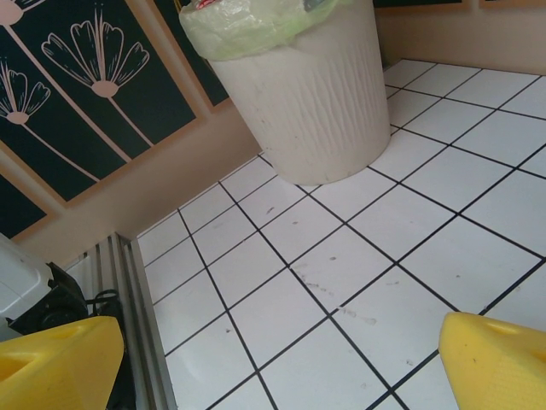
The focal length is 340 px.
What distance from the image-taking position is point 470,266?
35.5cm

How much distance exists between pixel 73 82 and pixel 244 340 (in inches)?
20.50

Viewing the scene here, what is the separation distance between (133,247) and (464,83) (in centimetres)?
68.6

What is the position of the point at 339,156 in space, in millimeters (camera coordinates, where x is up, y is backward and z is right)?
(79, -512, 101)

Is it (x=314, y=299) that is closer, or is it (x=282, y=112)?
(x=314, y=299)

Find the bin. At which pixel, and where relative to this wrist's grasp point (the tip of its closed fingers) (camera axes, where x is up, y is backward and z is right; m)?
[303,95], offset (0.182, -0.345, 0.038)

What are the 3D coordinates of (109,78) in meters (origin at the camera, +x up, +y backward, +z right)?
(0.235, -0.603, -0.294)

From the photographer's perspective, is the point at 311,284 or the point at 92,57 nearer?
the point at 311,284

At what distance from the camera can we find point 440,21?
62.2cm

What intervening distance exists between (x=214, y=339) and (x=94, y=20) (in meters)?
0.546

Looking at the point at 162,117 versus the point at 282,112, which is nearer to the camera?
the point at 282,112

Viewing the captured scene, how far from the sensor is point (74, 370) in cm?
7.3

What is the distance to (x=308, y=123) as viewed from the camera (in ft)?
1.542

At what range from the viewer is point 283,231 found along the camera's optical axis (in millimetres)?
512

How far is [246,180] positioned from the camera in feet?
2.168

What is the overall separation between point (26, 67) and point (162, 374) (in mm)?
525

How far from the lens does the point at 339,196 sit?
51.6 centimetres

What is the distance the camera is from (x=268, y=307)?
424 millimetres
